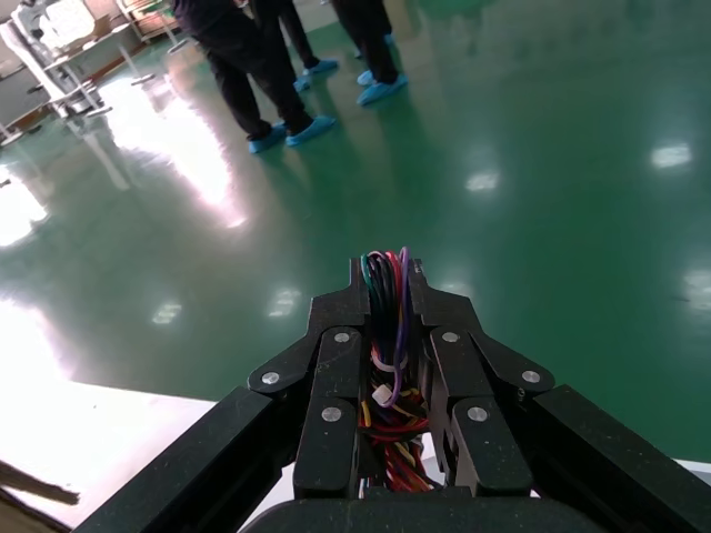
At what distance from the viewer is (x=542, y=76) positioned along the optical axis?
7.951 ft

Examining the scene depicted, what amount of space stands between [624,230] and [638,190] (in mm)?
207

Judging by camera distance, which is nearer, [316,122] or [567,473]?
[567,473]

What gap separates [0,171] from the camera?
479.2 centimetres

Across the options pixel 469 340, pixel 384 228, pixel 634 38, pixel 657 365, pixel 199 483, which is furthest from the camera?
pixel 634 38

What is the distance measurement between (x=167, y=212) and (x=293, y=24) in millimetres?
1704

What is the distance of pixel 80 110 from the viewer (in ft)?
18.846

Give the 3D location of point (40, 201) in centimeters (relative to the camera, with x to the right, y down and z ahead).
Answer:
(-239.0, -49.3, 364.2)

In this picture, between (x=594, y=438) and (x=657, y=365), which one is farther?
(x=657, y=365)

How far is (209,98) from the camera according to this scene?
13.840ft

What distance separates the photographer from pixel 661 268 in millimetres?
1308

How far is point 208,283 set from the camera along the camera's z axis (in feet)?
6.608

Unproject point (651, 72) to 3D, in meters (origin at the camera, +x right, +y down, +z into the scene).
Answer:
(1.286, -0.843, 2.103)

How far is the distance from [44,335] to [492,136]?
2177mm

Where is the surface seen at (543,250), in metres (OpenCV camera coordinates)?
(0.585, -0.050, 1.507)

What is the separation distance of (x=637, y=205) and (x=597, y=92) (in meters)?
0.846

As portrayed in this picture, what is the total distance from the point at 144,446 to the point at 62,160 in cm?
455.3

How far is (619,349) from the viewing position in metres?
1.169

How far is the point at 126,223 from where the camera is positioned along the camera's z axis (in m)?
2.777

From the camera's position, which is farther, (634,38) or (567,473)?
(634,38)

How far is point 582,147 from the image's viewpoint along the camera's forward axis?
184.8cm

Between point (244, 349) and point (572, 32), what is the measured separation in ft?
8.174

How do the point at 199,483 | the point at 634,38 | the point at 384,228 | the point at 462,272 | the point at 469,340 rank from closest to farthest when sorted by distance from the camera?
the point at 199,483 < the point at 469,340 < the point at 462,272 < the point at 384,228 < the point at 634,38
